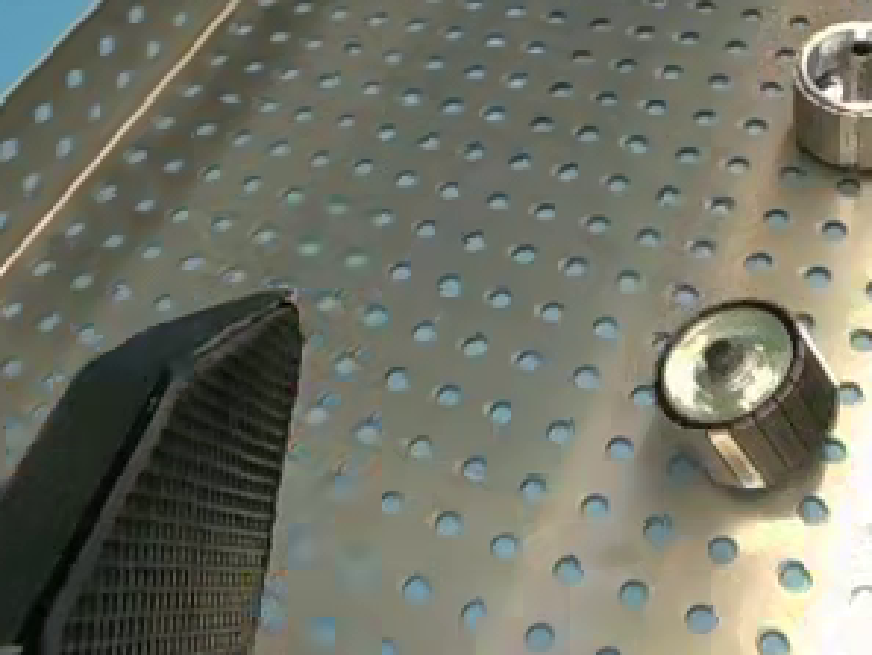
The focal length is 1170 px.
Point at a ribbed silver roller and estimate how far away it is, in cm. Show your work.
Pixel: (741, 380)
Opposite edges: (695, 317), (802, 467)
Size in pixels = √((802 − 695)² + (467 − 317)²) = 184 px
Actual size ≈ 4.2 cm
Depth = focal length × actual size ÷ size in pixels = 1170 × 4.2 ÷ 184 = 26.7 cm
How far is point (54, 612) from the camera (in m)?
0.062
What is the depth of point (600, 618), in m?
0.250
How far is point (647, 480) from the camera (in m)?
0.271
